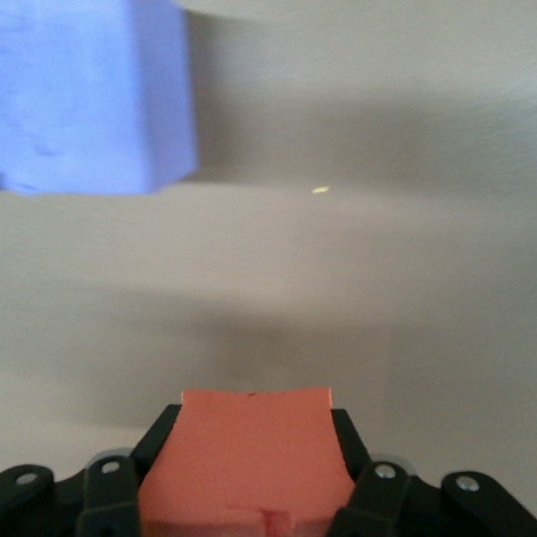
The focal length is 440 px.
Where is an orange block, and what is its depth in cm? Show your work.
Pixel: (249, 471)
Edges: (154, 467), (345, 467)
Size in pixels = 345 - 154 = 191 px
True size ≈ 5.1 cm
Depth = focal length × true size / size in pixels = 440 × 5.1 / 191 = 11.7 cm
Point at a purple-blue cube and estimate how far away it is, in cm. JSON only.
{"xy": [55, 96], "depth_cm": 11.2}
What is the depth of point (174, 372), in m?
0.212
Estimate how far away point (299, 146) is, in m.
0.172
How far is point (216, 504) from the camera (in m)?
0.106
